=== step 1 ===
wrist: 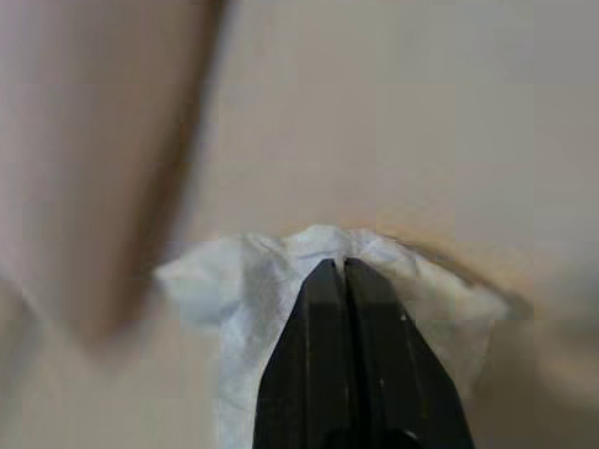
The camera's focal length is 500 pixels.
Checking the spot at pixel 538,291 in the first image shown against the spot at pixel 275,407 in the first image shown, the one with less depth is the spot at pixel 275,407 in the first image shown.
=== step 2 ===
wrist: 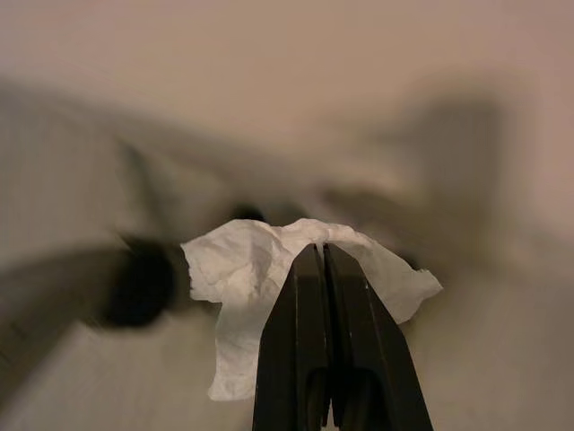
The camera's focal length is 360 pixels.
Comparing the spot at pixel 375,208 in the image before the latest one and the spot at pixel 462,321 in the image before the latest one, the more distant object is the spot at pixel 375,208 in the image before the latest one.
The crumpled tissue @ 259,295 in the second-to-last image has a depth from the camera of 110 mm.
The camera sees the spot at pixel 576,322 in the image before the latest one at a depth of 95 mm.
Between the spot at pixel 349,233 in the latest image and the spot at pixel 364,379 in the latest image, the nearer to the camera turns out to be the spot at pixel 364,379 in the latest image.
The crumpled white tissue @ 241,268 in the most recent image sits 117 mm from the camera.
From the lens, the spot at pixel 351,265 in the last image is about 90 mm away.
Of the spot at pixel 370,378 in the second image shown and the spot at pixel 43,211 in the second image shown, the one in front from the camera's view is the spot at pixel 370,378 in the second image shown.
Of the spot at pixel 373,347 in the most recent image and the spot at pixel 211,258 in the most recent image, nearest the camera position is the spot at pixel 373,347 in the most recent image.
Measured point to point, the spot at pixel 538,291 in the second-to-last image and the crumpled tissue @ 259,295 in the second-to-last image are 58 mm apart.
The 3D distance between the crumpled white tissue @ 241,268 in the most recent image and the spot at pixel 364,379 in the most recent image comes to 60 mm.
